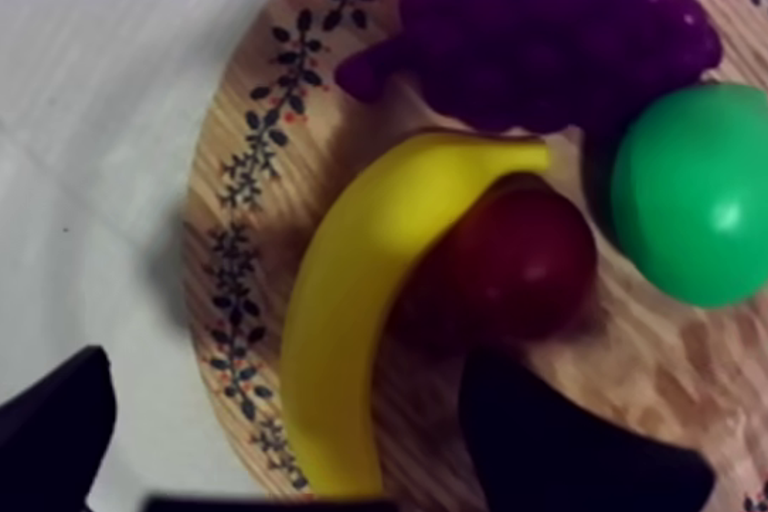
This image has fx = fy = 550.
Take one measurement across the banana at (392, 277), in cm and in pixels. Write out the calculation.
Actual size ≈ 12.1 cm
Endpoints: (299, 462), (464, 135)
Size in pixels = √((464 - 299)² + (462 - 135)²) = 366 px
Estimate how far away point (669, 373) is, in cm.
17.4
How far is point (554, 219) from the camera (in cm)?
14.4
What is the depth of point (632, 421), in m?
0.18
